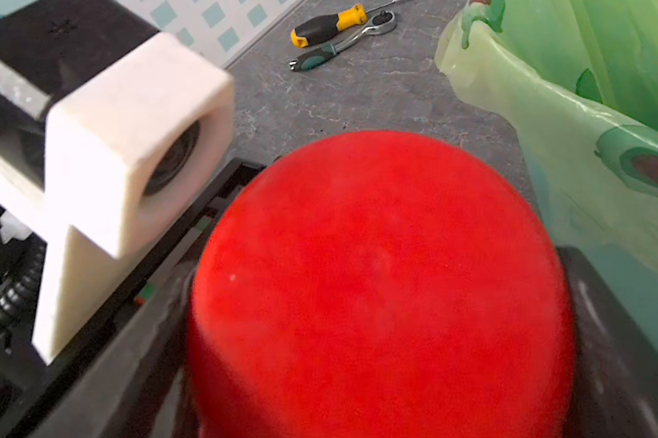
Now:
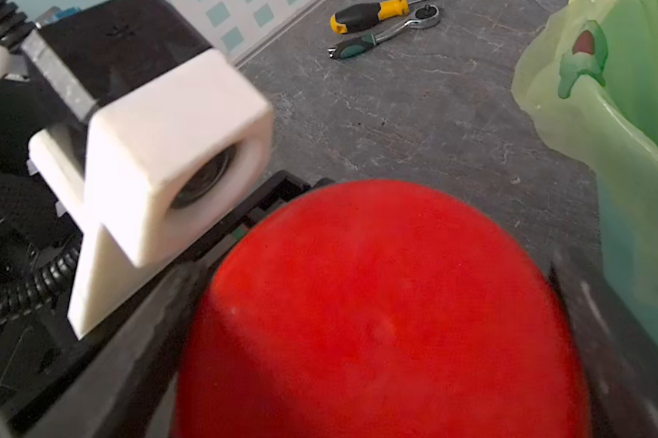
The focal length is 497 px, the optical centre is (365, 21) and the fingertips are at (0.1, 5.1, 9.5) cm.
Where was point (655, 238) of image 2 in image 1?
[558, 170]
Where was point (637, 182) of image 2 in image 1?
[532, 115]
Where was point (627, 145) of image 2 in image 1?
[516, 79]
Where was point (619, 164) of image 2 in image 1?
[517, 102]
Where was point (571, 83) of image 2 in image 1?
[468, 31]
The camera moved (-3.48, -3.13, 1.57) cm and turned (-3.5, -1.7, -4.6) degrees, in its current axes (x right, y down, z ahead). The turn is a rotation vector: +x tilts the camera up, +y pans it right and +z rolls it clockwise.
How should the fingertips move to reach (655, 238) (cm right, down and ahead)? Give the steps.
Match in image 1: (558, 170)
Lens distortion: small
Without the rotation = (558, 170) rotated by (3.5, 1.7, 4.6) degrees = (560, 154)
Shift in x = 560 - 655 = -95 px
Pixels from centre = 560 - 365 = 195 px
Depth = (focal length × move right - pixels from centre × move ahead) / shift = (497 × (-3.48) - 195 × 1.57) / (-95) = (-1729.56 - 306.15) / (-95) = -2035.71 / (-95) = 21.4 cm
Right of the camera ≈ 12.5 cm
Down from the camera ≈ 8.8 cm
From the fingertips = (right, down, depth) - fingertips = (12.5, 8.8, 21.4) - (0.1, 5.1, 9.5) = (12.4, 3.7, 11.9) cm
Would closing now pinch that exact spot? no
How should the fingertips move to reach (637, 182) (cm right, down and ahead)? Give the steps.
Match in image 1: (532, 115)
Lens distortion: small
Without the rotation = (532, 115) rotated by (3.5, 1.7, 4.6) degrees = (540, 98)
Shift in x = 540 - 637 = -97 px
Pixels from centre = 540 - 365 = 175 px
Depth = (focal length × move right - pixels from centre × move ahead) / shift = (497 × (-3.48) - 175 × 1.57) / (-97) = (-1729.56 - 274.75) / (-97) = -2004.31 / (-97) = 20.7 cm
Right of the camera ≈ 11.4 cm
Down from the camera ≈ 6.2 cm
From the fingertips = (right, down, depth) - fingertips = (11.4, 6.2, 20.7) - (0.1, 5.1, 9.5) = (11.3, 1.1, 11.2) cm
Would closing now pinch that exact spot? no
